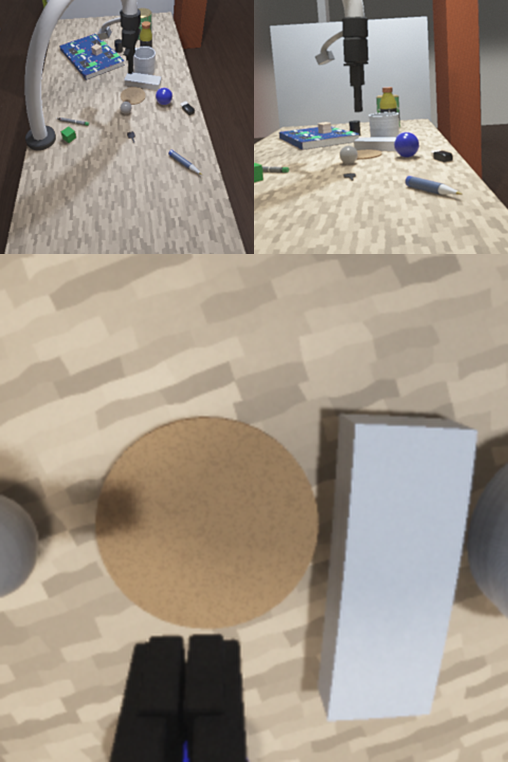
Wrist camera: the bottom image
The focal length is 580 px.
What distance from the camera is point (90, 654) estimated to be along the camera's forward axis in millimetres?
242

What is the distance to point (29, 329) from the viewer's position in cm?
20.0

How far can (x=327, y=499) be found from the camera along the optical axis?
0.229 meters

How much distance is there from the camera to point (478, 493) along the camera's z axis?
234mm

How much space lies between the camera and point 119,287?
0.653ft

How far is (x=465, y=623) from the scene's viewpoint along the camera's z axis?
25.2 cm

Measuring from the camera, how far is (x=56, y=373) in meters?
0.206

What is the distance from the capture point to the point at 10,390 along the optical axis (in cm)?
20.6
